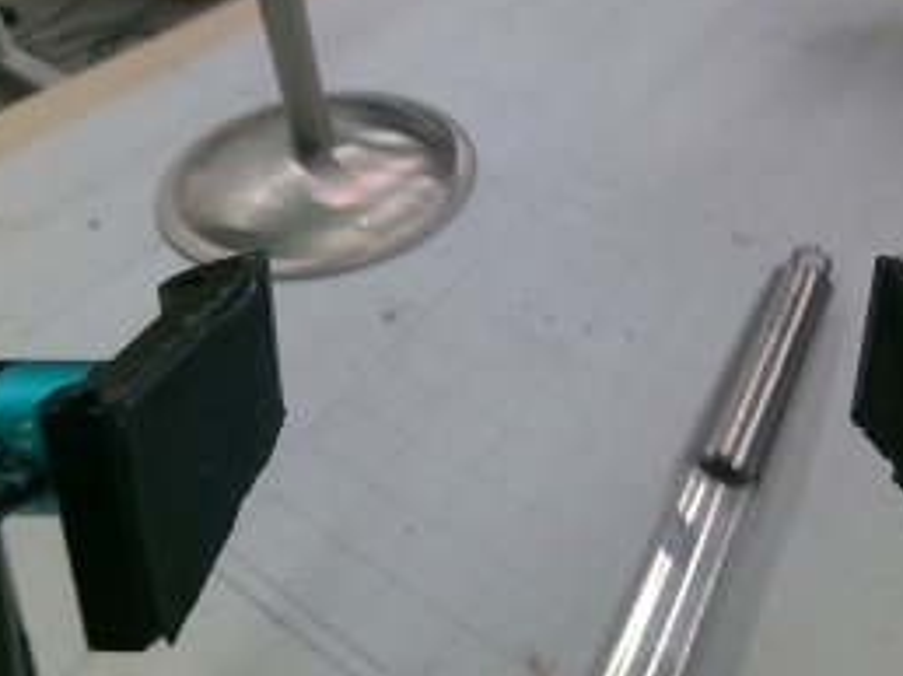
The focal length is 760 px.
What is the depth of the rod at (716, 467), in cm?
22.1
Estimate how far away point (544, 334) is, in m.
0.278
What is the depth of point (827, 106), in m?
0.390
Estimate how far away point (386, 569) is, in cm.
21.3
